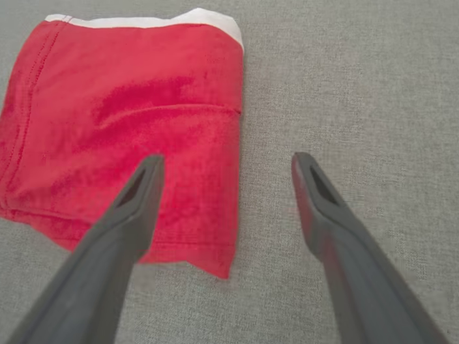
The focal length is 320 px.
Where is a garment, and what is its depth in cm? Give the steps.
Position in the image: (114, 137)
Endpoints: (3, 103), (239, 149)
Span in pixels = √((239 - 3)² + (149 - 103)²) = 240 px
Physical span ≈ 16.7 cm
Depth = focal length · physical span / span in pixels = 320 · 16.7 / 240 = 22.3 cm
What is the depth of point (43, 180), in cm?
19.3
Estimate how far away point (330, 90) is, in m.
0.232
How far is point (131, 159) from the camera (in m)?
0.197
